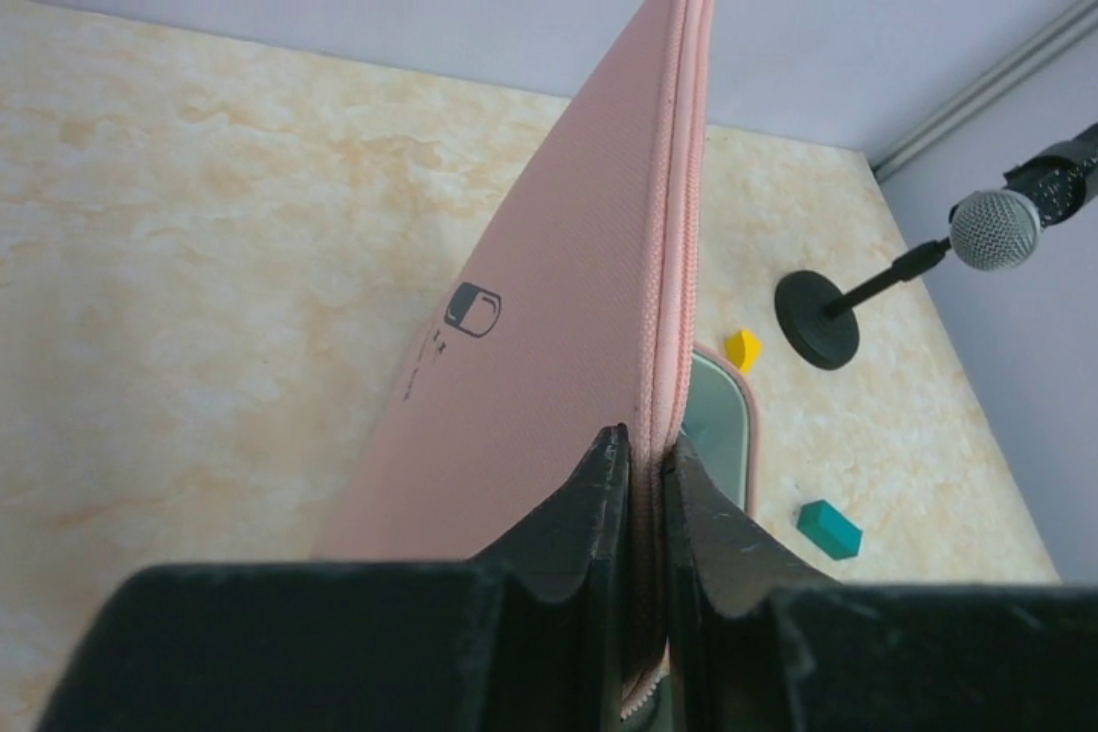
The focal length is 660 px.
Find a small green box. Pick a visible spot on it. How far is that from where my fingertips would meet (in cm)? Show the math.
Where the fingertips would meet: pixel (643, 452), depth ≈ 14.9 cm
Small green box: pixel (833, 532), depth ≈ 55.1 cm
Ahead = object depth - fingertip depth = 55.1 - 14.9 = 40.2 cm
Right of the fingertips ≈ 15.9 cm
Down from the fingertips ≈ 12.1 cm
Distance = √(ahead² + right² + down²) = √(40.2² + 15.9² + 12.1²) = 44.9 cm
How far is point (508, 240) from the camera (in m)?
0.199
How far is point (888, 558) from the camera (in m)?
0.613
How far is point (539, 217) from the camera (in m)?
0.191
